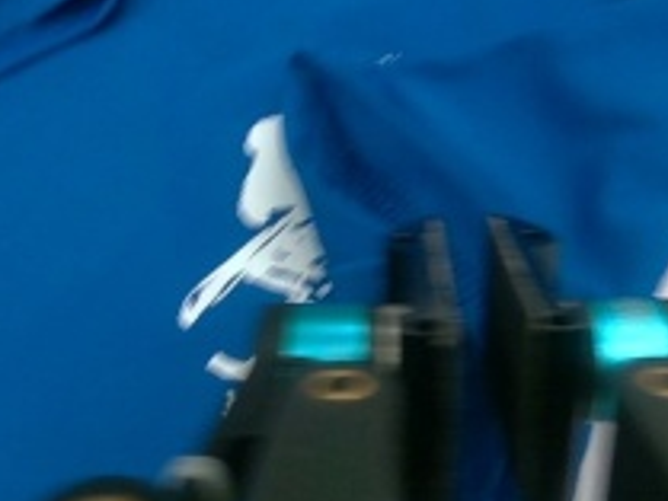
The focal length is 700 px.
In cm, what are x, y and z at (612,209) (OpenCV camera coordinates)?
(5.0, -0.7, 12.1)

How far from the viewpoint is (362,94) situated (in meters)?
0.165

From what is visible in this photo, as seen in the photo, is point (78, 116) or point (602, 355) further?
point (78, 116)

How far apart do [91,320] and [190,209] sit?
0.113ft

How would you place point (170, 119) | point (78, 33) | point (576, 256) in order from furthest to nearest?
1. point (78, 33)
2. point (170, 119)
3. point (576, 256)

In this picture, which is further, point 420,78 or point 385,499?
point 420,78

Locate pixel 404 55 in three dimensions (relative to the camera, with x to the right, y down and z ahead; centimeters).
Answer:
(1.8, -4.9, 17.5)

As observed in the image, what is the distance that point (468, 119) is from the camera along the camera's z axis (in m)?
0.152

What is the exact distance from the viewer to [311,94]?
0.571ft

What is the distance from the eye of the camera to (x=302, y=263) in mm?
150

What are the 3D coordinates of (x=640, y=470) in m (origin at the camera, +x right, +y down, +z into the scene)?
(0.028, 0.020, 0.061)

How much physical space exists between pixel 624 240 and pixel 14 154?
0.165 m

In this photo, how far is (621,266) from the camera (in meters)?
0.116

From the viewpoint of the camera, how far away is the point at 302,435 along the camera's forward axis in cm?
6.2

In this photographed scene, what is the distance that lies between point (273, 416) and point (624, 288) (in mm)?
71

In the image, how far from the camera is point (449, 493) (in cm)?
8.3

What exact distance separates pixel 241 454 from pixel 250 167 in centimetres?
11.3

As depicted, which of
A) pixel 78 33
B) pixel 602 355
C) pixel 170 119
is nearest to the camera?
pixel 602 355

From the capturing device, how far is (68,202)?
186mm

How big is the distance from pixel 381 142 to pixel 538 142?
0.034 m

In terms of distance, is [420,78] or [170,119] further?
[170,119]

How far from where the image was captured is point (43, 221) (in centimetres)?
18.6

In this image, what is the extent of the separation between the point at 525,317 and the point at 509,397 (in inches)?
0.48
